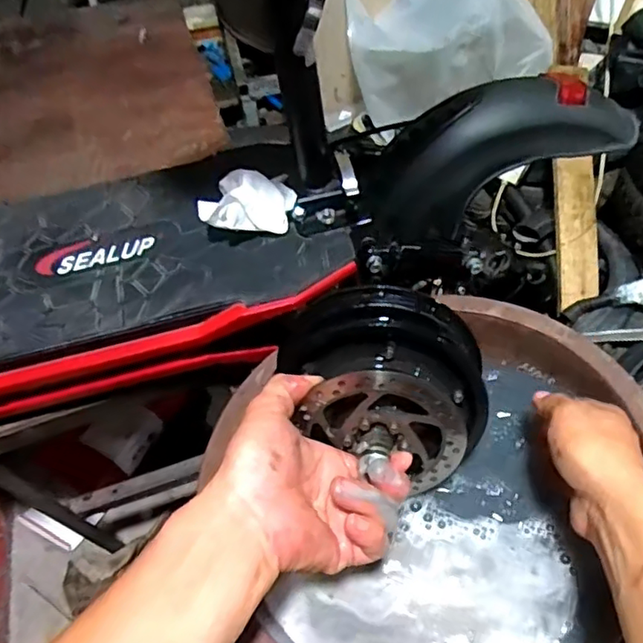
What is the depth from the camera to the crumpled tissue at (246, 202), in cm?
55.9
